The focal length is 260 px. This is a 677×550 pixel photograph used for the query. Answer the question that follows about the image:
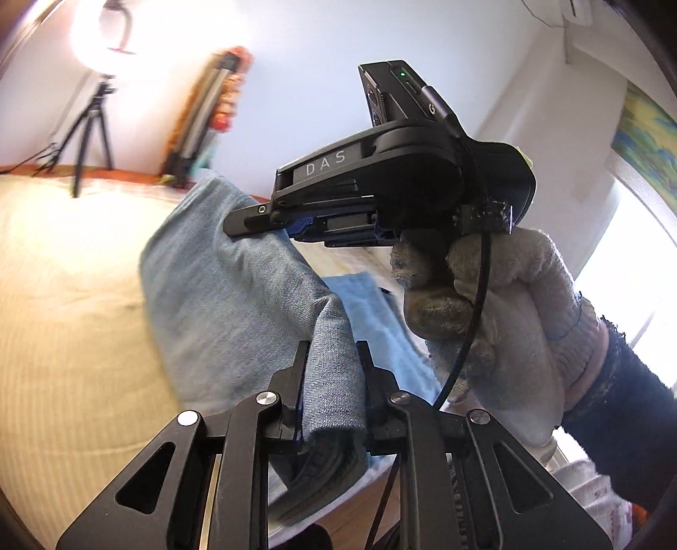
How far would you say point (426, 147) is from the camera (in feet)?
0.271

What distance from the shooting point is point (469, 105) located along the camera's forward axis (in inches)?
33.88

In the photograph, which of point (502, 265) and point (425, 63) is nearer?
point (502, 265)

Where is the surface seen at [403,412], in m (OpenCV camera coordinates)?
(0.020, 0.040, 0.070)

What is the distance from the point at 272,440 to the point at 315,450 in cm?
1.5

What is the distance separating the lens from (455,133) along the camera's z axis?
9.0cm

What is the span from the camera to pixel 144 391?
18.2 cm

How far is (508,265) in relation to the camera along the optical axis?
9.9cm

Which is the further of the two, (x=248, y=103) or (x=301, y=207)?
(x=248, y=103)

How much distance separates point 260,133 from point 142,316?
1.655 feet

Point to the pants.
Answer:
[237,296]

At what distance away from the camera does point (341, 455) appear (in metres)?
0.071

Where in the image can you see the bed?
[63, 317]

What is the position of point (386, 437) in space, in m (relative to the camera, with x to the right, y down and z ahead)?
(0.014, 0.046, 0.066)

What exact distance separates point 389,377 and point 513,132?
4.543 feet

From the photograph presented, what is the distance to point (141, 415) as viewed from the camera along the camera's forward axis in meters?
0.164

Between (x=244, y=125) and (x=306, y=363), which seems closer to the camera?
(x=306, y=363)

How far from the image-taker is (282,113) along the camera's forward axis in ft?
1.779

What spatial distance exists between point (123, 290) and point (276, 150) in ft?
1.688
